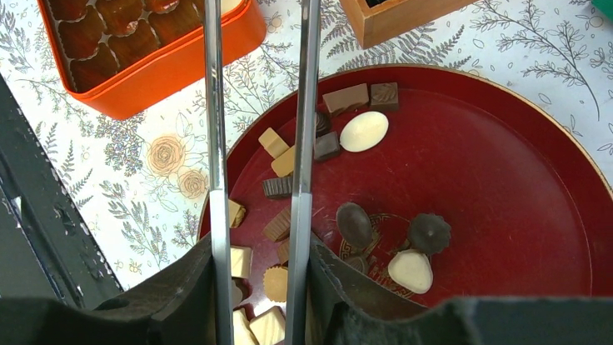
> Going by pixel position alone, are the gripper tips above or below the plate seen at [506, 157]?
Below
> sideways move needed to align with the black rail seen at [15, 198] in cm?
Left: 26.5 cm
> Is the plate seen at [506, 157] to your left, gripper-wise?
No
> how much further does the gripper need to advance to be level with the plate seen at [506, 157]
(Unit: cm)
Around 11.7 cm
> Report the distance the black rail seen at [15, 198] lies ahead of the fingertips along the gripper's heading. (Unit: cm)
Around 16.0 cm
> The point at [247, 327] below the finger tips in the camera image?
Yes
